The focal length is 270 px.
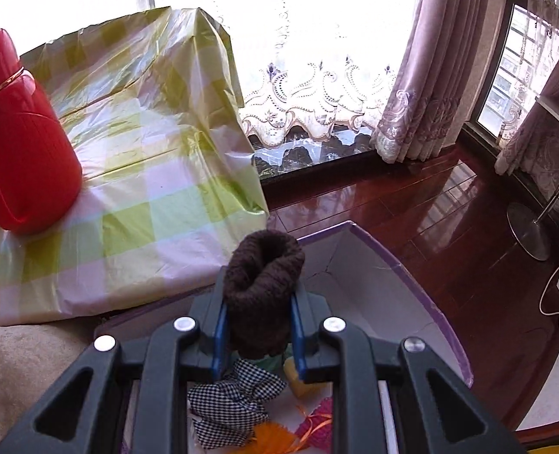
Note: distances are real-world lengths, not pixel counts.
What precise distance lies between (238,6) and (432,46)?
2.290ft

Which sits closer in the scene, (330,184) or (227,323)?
(227,323)

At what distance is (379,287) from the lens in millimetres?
303

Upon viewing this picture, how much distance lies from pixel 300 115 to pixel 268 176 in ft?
0.96

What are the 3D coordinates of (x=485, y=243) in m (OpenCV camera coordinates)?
(1.056, 0.111, 1.069)

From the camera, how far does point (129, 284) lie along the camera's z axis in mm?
203

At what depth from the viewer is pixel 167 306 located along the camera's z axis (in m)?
0.24

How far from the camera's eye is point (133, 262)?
0.710 feet

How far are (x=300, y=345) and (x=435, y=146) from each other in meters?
1.44

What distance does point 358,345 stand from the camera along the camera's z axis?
0.244 feet

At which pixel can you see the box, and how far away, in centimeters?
[366, 249], 29.8 centimeters

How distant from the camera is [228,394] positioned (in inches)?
8.99

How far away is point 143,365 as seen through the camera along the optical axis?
0.201ft

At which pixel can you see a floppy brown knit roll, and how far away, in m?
[264,279], 0.100 m

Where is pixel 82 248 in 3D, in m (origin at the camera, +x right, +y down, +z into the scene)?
(-0.199, 0.027, 0.217)

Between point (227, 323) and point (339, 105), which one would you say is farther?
point (339, 105)

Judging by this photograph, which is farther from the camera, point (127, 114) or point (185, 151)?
point (127, 114)

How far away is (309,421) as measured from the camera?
8.91 inches

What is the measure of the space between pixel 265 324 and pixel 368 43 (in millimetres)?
1083
